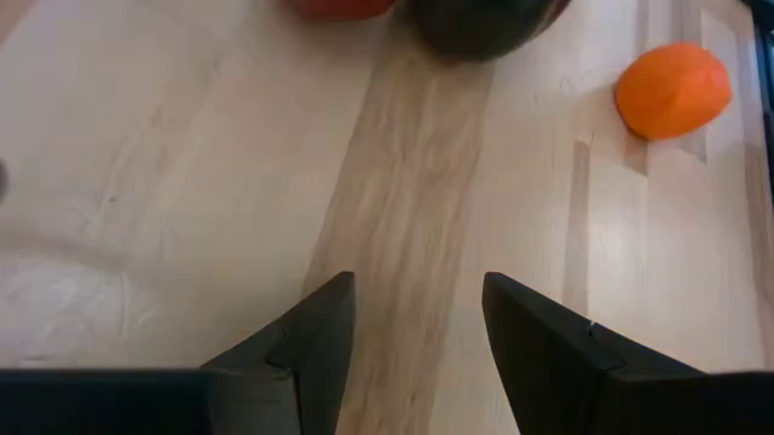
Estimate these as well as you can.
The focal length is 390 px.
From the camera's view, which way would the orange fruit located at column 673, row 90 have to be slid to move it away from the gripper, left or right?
right
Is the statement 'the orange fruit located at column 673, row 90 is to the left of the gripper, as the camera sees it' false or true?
false
